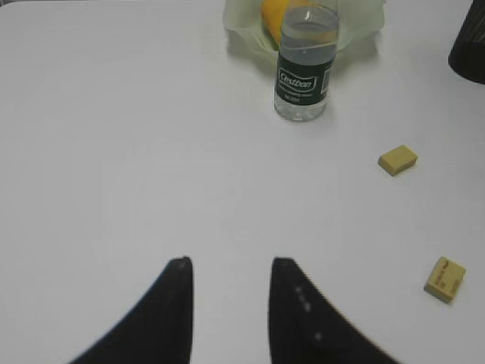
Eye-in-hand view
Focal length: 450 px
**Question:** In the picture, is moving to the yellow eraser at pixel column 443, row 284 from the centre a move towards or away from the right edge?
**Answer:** towards

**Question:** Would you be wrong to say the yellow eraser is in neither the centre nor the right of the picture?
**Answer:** yes

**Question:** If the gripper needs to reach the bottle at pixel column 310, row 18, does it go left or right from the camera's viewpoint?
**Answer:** right

